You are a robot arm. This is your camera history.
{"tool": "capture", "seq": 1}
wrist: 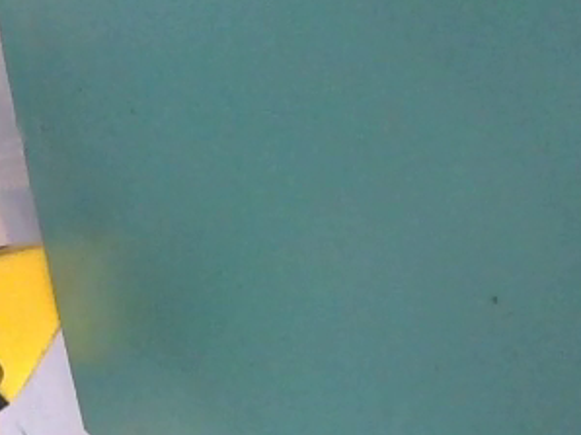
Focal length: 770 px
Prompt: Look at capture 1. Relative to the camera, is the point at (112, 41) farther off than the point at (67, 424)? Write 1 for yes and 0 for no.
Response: 0

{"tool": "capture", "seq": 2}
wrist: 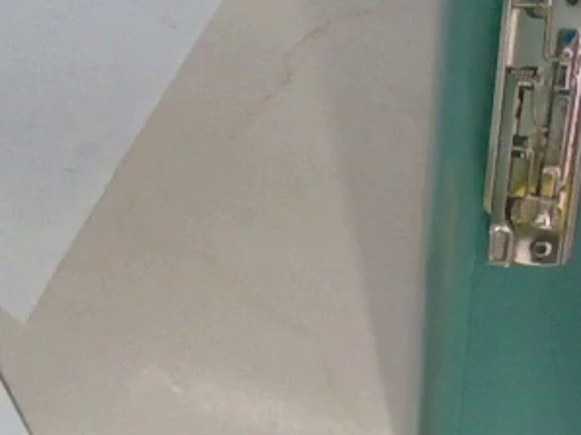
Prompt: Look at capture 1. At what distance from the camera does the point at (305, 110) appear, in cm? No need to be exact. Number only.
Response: 14

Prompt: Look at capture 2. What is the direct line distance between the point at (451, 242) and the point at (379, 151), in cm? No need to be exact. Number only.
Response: 4

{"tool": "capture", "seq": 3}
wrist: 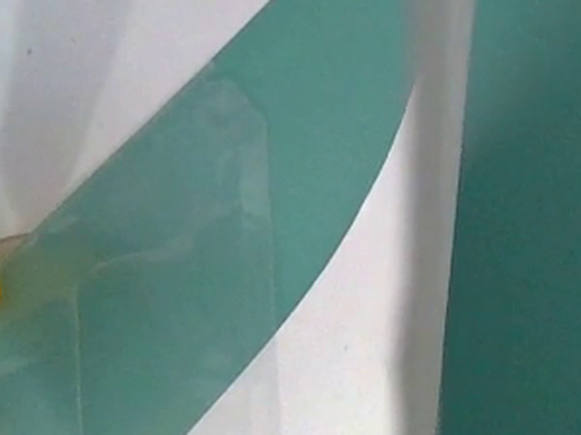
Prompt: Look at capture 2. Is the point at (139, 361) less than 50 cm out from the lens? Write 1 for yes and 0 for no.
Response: 1

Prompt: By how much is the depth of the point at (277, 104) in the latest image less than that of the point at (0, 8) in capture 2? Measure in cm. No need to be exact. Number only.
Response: 5

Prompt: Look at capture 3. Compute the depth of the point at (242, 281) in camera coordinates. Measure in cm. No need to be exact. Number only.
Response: 26

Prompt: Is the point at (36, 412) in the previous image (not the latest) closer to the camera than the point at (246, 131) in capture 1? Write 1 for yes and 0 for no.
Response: 0

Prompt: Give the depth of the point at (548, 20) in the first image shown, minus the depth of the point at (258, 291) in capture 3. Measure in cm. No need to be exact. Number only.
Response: -16

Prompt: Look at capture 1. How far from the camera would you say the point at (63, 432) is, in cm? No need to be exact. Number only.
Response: 41

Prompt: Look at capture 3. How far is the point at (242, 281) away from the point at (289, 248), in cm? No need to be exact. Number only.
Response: 2

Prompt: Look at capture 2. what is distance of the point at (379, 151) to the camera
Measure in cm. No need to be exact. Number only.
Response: 29

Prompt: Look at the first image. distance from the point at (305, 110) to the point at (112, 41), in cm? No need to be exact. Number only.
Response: 7

